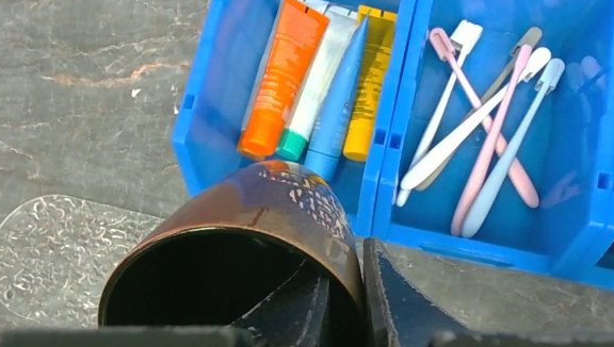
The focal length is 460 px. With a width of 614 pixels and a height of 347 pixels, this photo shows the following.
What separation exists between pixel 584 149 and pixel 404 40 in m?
0.153

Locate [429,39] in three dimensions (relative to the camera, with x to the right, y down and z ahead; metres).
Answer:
(0.113, -0.123, 0.422)

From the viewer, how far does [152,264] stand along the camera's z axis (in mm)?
129

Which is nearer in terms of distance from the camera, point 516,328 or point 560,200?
point 560,200

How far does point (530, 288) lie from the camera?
0.384 m

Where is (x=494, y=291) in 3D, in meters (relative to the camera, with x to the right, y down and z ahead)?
(0.166, 0.104, 0.388)

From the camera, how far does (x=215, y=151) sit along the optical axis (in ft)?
1.279

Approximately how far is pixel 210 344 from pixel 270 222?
7.4 cm

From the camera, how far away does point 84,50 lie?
50.0cm

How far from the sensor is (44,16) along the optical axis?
1.691 ft

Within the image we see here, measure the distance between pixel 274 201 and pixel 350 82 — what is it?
291mm

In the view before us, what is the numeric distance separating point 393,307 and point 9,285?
0.482 m

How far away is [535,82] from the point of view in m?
0.411

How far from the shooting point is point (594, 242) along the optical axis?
0.292 metres

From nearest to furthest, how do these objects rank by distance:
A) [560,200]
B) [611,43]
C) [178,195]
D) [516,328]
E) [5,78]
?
[611,43] < [560,200] < [516,328] < [178,195] < [5,78]

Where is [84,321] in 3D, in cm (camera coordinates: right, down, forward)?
(-20.4, 13.8, 44.0)

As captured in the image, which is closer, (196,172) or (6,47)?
(196,172)

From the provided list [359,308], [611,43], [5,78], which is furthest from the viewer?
[5,78]

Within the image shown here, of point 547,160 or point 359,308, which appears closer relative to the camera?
point 359,308

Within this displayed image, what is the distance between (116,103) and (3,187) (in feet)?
0.447

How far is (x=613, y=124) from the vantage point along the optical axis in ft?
0.964

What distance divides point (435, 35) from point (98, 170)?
13.65 inches

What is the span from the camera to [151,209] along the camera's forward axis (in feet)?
1.484
